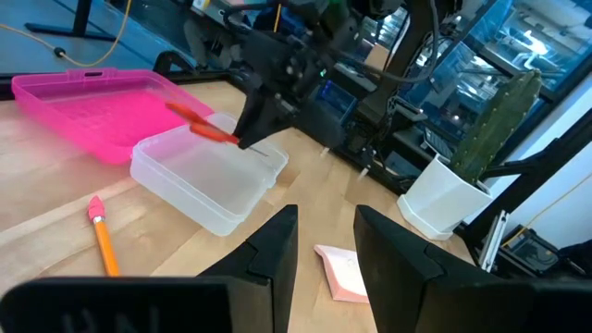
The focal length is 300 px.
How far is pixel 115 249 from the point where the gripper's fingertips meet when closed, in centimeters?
22.4

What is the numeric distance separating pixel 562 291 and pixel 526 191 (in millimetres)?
845

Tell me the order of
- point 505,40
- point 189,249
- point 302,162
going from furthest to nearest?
point 505,40
point 302,162
point 189,249

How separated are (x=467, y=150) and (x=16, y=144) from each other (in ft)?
2.33

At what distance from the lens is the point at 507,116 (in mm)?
573

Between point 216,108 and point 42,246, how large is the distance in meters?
0.43

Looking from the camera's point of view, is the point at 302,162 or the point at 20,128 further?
the point at 302,162

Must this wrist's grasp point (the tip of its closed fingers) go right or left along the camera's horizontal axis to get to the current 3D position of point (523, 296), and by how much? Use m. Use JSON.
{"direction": "right", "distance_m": 0.016}

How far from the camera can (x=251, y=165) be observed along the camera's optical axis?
1.581 ft

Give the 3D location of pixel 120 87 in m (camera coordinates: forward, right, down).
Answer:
(0.449, -0.269, -0.124)

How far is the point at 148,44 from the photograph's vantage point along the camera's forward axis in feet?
11.11

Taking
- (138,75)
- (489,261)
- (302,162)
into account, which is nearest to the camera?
(138,75)

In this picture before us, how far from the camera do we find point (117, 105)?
41.4 centimetres

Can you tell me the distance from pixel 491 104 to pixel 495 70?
3906mm

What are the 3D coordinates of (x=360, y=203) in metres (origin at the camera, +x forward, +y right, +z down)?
(0.603, 0.124, 0.068)

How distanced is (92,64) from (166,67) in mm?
2623

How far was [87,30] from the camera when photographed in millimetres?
3095

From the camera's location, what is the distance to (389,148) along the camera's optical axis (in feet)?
3.93

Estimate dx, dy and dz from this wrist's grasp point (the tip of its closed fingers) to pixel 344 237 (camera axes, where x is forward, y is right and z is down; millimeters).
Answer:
(355, 61, 86)

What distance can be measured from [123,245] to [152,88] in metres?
0.33

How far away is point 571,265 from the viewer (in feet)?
2.44

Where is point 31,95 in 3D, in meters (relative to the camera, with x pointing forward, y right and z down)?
(0.302, -0.272, -0.075)

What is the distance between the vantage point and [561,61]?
137.89 inches

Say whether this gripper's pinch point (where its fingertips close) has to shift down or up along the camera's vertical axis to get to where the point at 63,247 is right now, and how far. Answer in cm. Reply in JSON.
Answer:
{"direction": "down", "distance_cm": 4.2}

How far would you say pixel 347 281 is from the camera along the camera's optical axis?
1.149 ft

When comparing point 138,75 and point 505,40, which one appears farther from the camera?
point 505,40

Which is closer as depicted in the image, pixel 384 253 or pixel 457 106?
pixel 384 253
